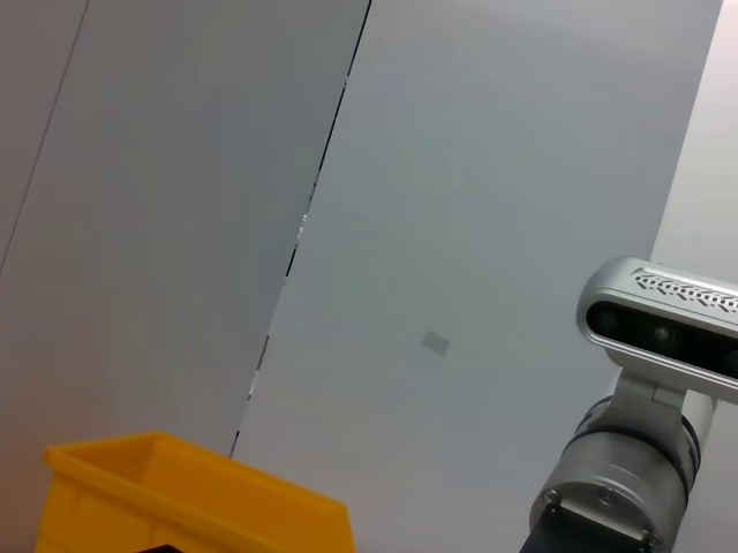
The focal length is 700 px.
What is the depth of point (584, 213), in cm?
79.8
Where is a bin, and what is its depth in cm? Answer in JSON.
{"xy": [129, 494], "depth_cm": 46.4}
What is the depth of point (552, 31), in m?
0.825
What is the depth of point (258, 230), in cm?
76.6
